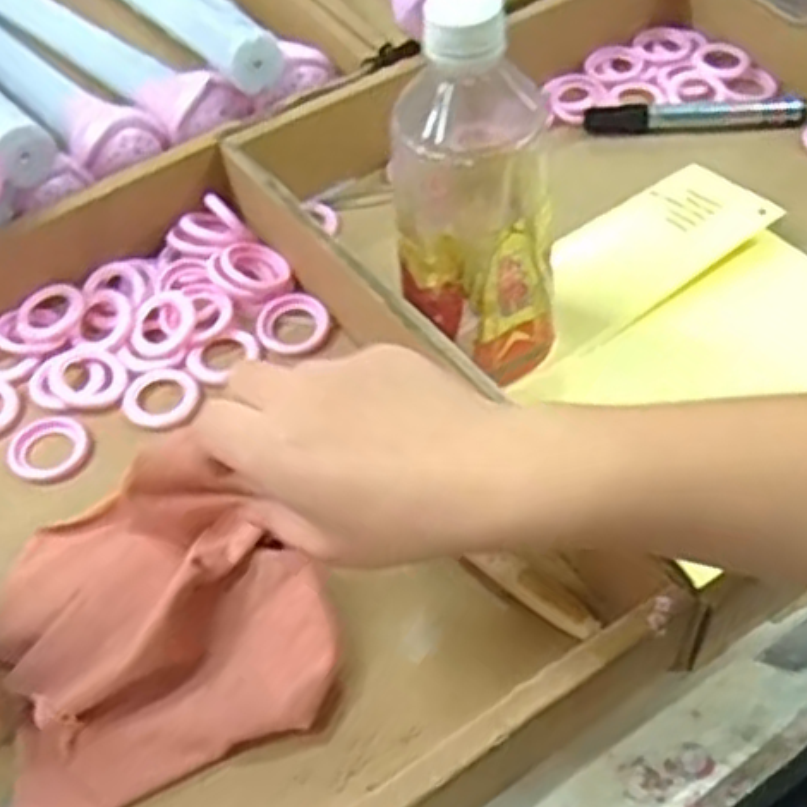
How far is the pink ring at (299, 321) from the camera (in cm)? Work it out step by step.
Opposite edges: (254, 324), (333, 324)
Actual size ≈ 4.1 cm
Size in pixels = 333 - 254 = 79 px
Focal length ≈ 1050 px
Distance = focal length · actual size / size in pixels = 1050 · 4.1 / 79 = 54.5 cm
